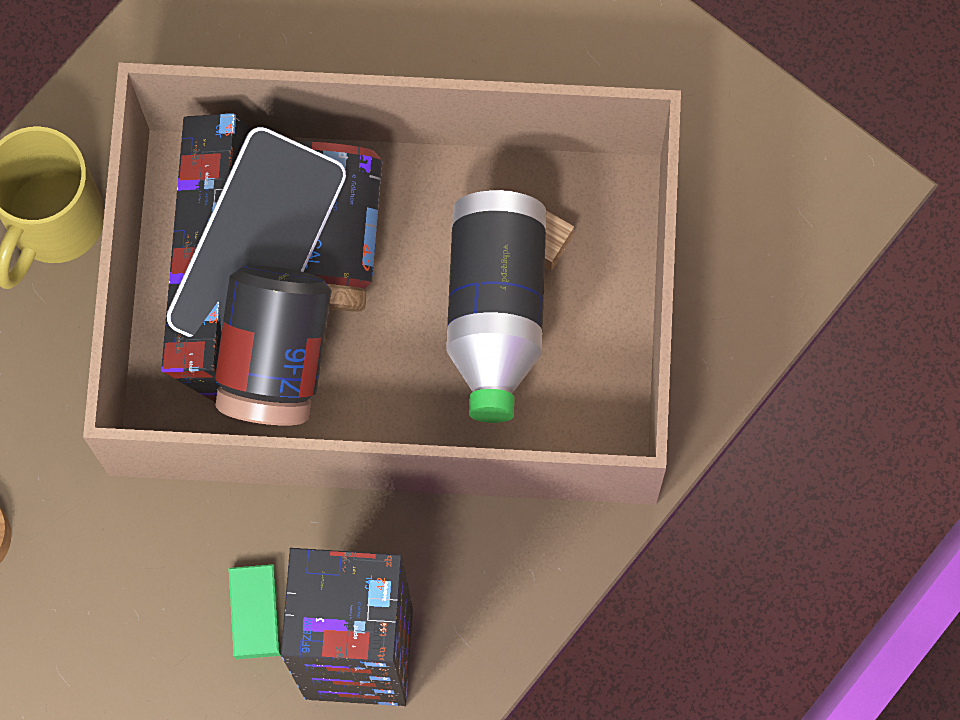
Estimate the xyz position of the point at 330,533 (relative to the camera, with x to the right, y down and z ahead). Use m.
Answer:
(-0.103, 0.120, 1.879)

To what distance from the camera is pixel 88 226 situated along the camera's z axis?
1.897m

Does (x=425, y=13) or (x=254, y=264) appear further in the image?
(x=425, y=13)

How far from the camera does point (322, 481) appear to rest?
1.868m

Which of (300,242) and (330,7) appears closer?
(300,242)

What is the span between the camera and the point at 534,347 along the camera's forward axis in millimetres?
1823

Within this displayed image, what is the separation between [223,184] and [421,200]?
0.543 ft

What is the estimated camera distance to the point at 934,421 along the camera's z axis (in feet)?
8.913

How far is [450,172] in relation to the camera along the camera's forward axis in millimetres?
1940

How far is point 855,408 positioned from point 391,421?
3.064 ft

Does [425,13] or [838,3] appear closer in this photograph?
[425,13]

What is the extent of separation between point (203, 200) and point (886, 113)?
114.5 cm

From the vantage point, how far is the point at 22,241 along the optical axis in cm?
189.1

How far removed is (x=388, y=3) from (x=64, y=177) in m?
0.266

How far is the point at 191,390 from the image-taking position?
1902 mm

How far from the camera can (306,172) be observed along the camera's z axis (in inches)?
71.45

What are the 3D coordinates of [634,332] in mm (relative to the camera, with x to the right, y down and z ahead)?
(108, -19, 1910)
